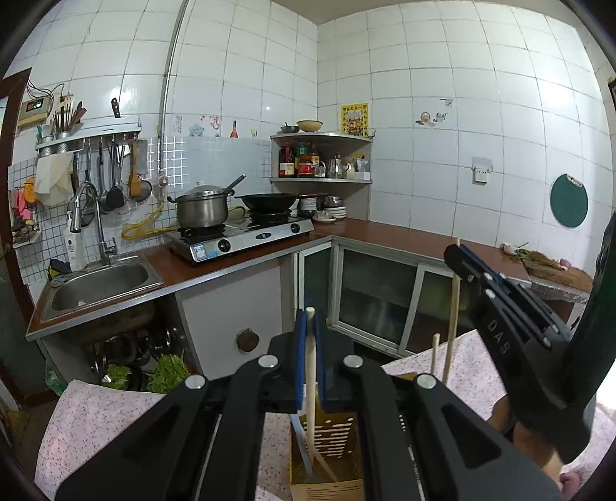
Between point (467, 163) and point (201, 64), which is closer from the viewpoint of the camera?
point (201, 64)

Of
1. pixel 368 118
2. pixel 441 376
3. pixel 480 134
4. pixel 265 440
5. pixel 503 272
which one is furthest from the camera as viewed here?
pixel 368 118

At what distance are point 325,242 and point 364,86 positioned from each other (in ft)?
4.382

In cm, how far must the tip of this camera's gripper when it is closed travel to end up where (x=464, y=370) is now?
44.3

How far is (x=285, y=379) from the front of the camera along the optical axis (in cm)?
7.2

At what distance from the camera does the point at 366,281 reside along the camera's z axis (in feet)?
4.441

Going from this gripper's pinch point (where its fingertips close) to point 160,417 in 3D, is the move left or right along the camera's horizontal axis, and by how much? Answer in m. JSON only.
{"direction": "left", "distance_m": 0.043}

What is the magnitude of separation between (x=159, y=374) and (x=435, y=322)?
1.365 m

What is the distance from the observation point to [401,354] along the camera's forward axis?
1230 millimetres

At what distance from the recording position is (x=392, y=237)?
1.362 metres

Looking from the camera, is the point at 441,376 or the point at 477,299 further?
the point at 441,376

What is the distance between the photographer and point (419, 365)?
397mm

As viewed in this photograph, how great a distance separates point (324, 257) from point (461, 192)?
3.361 ft

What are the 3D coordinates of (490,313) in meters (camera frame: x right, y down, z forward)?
(0.088, 0.029, 0.087)

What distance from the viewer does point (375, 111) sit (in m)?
1.539

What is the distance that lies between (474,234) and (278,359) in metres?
1.676

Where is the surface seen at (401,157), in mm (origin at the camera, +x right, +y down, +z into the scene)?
(671, -687, 1522)

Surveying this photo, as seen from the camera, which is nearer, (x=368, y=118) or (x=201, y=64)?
(x=201, y=64)

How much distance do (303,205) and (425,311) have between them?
1155mm

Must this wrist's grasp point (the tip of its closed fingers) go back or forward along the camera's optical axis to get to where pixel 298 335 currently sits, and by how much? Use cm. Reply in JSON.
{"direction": "back", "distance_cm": 3.7}

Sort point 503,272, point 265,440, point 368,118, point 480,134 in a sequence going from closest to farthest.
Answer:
point 265,440 < point 503,272 < point 480,134 < point 368,118

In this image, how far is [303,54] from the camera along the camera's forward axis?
5.104 feet

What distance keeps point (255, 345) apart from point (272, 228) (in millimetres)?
607

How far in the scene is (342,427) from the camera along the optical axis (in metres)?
0.198

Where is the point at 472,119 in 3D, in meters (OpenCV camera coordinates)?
(1.085, -0.883, 1.098)

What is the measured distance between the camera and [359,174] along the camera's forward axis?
5.458 ft

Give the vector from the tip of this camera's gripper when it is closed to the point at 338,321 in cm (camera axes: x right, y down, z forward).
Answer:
(20.1, 42.4, 140.5)
